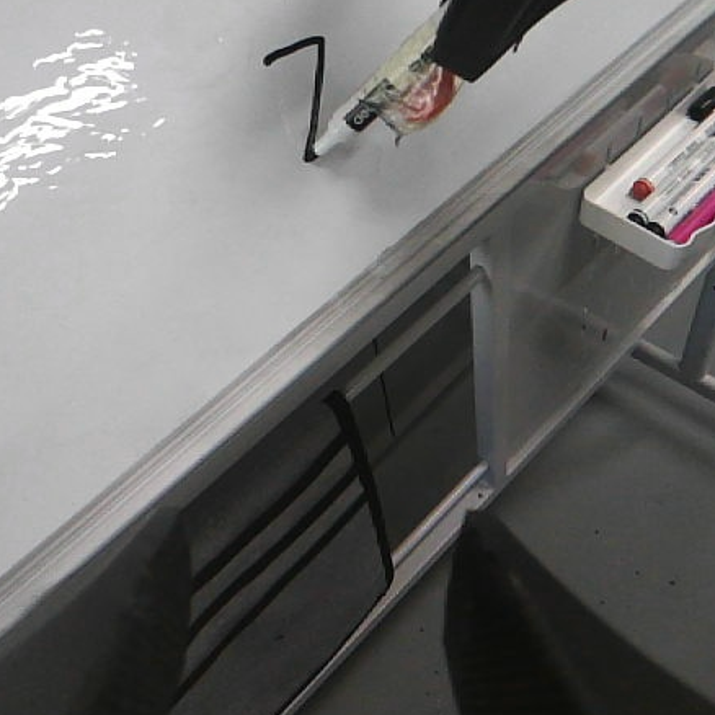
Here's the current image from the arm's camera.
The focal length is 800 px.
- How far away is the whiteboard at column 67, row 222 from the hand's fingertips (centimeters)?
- 24.2 cm.
